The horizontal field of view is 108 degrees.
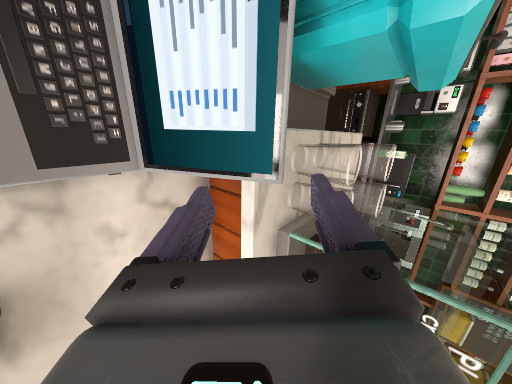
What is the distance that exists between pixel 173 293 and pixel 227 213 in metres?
0.34

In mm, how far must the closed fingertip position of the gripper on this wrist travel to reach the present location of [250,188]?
151

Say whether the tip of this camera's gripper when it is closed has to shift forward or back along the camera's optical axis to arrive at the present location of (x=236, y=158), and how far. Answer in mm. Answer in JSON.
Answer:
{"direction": "forward", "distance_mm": 86}

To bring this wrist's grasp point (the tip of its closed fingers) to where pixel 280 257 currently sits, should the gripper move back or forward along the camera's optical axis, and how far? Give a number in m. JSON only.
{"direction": "back", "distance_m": 0.089}

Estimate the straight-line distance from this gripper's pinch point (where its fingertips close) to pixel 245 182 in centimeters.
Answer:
15.7

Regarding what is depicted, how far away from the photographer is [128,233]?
31.4 centimetres

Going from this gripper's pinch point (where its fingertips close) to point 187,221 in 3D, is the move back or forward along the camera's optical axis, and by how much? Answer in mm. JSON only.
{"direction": "back", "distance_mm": 43}

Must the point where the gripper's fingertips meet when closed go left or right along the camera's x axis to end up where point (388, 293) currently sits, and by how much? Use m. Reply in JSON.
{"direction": "right", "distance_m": 0.032}

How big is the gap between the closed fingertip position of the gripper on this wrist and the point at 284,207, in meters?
0.25

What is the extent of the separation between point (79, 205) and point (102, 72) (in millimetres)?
178

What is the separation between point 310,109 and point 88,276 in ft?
2.50

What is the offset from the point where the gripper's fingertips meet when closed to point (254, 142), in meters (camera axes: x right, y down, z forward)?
(-0.005, -0.063, 0.073)

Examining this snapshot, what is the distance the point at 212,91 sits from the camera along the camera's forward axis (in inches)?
8.76

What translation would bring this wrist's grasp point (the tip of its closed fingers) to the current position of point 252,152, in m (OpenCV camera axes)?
(-0.008, -0.052, 0.077)

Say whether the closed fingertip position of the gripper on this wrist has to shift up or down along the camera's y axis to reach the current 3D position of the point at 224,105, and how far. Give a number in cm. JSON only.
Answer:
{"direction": "up", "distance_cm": 10.6}

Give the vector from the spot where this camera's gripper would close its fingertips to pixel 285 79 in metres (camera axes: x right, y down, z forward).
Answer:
(0.028, -0.122, 0.045)

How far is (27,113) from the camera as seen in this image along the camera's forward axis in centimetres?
19.9

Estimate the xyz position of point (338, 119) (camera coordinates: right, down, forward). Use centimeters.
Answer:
(94.2, -82.7, 212.8)

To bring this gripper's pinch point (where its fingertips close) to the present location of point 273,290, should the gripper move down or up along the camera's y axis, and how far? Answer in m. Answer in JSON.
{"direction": "down", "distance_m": 0.026}

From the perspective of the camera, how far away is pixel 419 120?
6.878 ft
